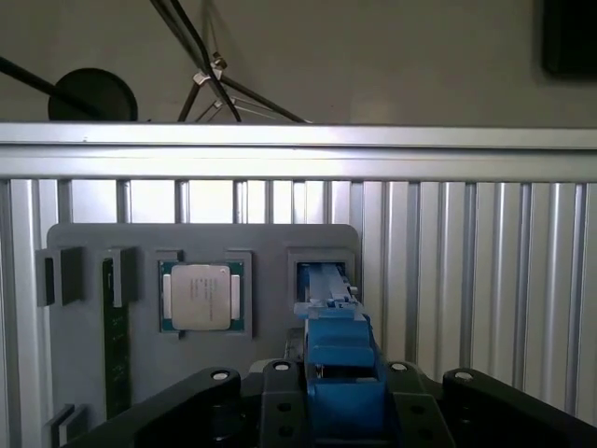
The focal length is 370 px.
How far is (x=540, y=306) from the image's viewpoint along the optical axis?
0.867ft

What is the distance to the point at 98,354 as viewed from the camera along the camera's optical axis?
231mm

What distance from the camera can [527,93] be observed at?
110.7 cm

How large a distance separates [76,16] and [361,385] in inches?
51.59

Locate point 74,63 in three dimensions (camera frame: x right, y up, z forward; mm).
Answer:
(-634, 470, 1033)

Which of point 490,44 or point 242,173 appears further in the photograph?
point 490,44

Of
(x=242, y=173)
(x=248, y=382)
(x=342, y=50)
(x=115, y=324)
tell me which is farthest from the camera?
(x=342, y=50)

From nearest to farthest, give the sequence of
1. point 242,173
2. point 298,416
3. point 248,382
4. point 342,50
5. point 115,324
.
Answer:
1. point 298,416
2. point 248,382
3. point 115,324
4. point 242,173
5. point 342,50

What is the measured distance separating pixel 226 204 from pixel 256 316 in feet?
0.263

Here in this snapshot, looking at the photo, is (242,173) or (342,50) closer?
(242,173)

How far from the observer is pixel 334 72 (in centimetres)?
108.0

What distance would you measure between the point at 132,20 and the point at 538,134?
1.146m

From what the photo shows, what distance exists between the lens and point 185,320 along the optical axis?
0.229 metres

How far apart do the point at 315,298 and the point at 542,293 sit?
0.199 meters

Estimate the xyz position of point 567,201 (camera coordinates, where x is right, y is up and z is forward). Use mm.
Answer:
(197, 21, 267)

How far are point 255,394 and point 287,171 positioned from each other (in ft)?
0.577

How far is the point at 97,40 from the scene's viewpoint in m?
1.039

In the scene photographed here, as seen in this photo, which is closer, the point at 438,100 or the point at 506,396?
the point at 506,396

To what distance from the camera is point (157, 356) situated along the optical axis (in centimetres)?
23.5

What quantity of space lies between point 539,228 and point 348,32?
1010mm

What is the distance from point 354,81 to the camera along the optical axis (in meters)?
1.081

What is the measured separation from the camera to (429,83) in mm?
1093

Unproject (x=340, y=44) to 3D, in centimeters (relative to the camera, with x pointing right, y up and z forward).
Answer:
(12.6, 54.6, 108.6)
